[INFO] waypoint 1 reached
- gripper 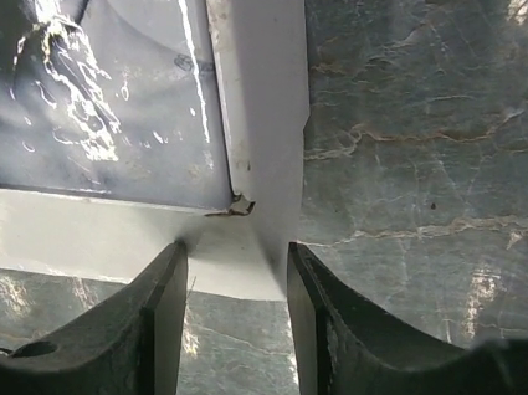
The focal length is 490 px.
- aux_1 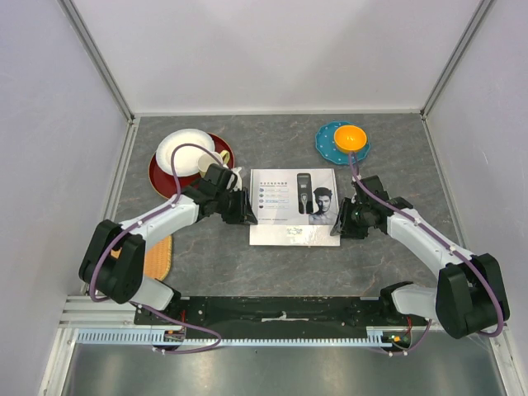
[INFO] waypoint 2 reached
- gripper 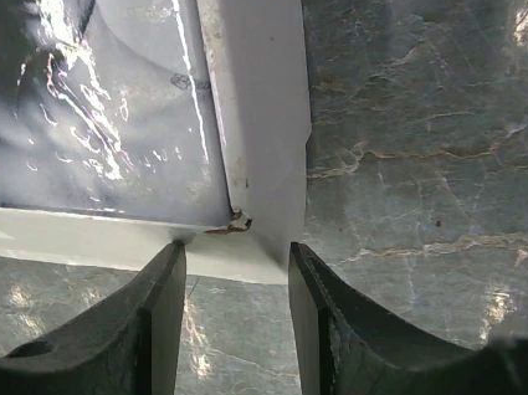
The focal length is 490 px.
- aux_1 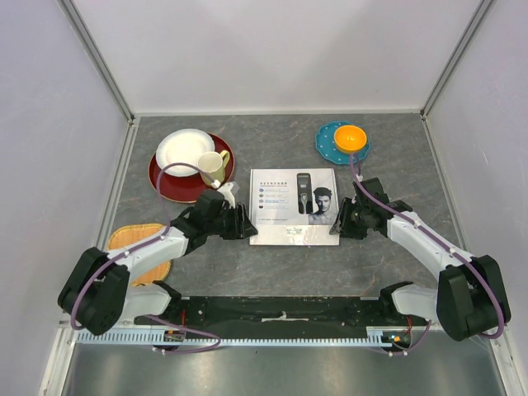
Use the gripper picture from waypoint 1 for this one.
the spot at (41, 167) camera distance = 136 mm
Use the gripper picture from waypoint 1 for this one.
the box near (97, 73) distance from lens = 114 mm
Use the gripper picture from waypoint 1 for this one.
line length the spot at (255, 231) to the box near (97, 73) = 56 mm
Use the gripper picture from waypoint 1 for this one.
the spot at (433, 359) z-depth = 67 mm
